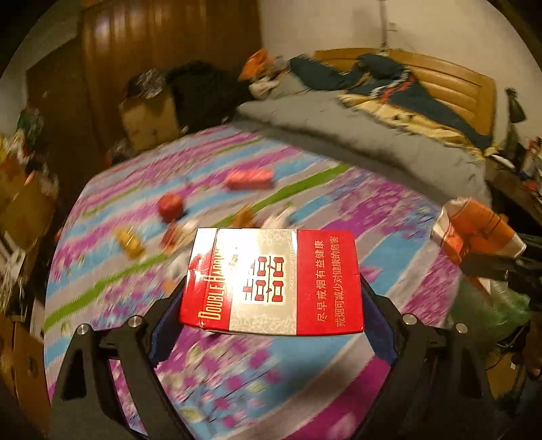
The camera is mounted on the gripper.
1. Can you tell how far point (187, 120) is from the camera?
148.6 centimetres
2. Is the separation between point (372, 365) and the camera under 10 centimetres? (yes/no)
no
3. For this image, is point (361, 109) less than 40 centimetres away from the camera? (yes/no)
no
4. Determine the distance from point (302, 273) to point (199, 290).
5.0 centimetres
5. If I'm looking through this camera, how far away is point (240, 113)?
137.7 centimetres
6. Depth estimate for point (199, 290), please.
9.1 centimetres
